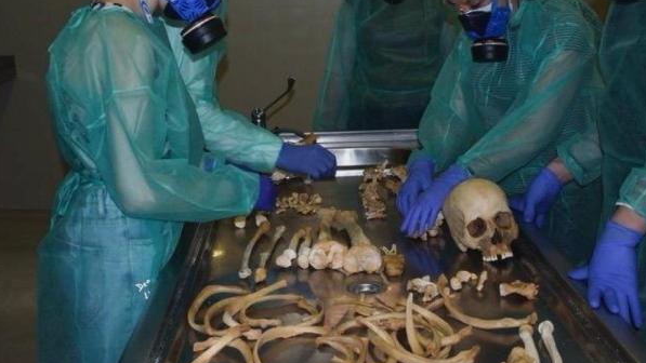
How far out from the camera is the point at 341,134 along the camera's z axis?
3739 millimetres

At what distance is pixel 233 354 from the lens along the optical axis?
175 cm

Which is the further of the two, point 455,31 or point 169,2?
point 455,31

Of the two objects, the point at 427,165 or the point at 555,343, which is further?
the point at 427,165

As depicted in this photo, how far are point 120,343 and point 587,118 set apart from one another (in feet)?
5.23

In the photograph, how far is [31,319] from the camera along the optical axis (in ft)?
15.6

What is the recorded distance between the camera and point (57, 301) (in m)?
2.37

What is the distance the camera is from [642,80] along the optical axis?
7.57ft

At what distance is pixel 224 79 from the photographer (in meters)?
6.34

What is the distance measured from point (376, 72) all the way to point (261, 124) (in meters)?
1.12

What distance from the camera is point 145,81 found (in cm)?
209

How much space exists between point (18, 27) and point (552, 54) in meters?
4.49

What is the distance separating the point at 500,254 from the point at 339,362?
0.73 meters

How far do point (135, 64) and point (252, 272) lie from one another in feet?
1.84

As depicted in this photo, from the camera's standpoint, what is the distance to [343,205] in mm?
2864

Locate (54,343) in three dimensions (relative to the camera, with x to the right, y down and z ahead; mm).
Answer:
(-686, 413, 2361)

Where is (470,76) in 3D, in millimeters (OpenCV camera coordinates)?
(486, -349, 3061)

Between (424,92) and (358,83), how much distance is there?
34 centimetres

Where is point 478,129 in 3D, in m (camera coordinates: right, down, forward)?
(0.52, -0.18, 3.13)

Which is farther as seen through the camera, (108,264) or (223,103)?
(223,103)

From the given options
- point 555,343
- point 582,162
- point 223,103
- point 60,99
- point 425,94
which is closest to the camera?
point 555,343

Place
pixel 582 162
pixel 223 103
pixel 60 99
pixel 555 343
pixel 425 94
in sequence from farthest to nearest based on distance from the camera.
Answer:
pixel 223 103, pixel 425 94, pixel 582 162, pixel 60 99, pixel 555 343

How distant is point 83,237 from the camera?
2310 mm
